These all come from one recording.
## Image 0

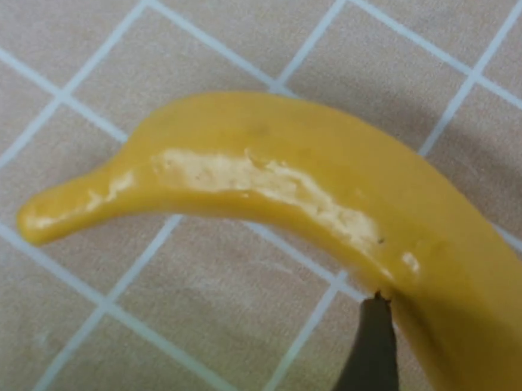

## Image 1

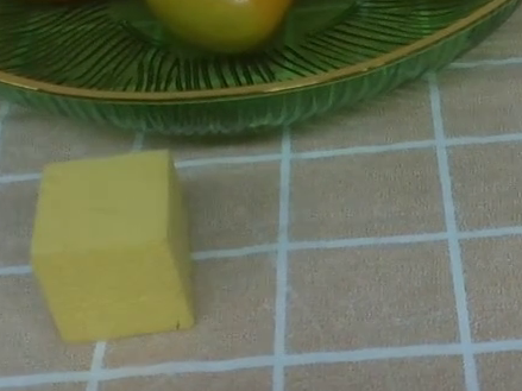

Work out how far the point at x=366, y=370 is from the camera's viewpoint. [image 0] The distance from the camera to the point at x=366, y=370 is 0.085 m.
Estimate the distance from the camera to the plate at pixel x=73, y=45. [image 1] The distance between the lens and the plate at pixel x=73, y=45 is 0.397 m.
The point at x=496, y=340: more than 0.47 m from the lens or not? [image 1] no
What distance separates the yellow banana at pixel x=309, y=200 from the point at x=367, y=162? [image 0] In the real scene, the yellow banana at pixel x=309, y=200 and the point at x=367, y=162 are separated by 0.015 m, point to point.
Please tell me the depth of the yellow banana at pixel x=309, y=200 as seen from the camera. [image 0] The yellow banana at pixel x=309, y=200 has a depth from the camera of 0.117 m.
